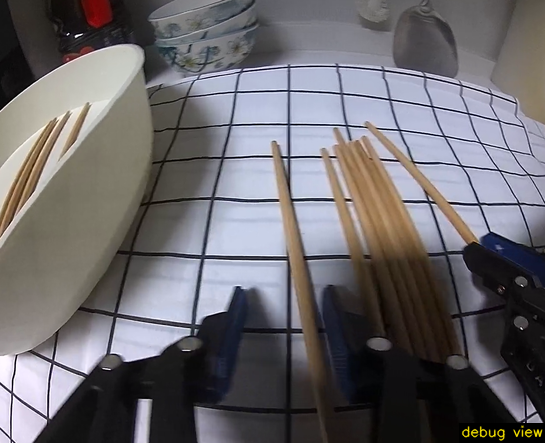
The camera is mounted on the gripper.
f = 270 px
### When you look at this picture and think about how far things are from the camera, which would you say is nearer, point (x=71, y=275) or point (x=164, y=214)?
point (x=71, y=275)

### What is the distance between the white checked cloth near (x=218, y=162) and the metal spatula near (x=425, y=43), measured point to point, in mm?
266

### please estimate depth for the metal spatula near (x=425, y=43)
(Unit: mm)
218

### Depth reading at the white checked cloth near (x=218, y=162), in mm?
185

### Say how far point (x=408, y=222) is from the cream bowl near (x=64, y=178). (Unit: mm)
174

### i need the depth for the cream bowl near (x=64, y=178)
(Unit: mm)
79

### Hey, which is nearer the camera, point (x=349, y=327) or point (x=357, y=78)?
point (x=349, y=327)

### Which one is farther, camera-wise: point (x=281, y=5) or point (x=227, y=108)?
point (x=281, y=5)

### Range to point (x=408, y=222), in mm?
144

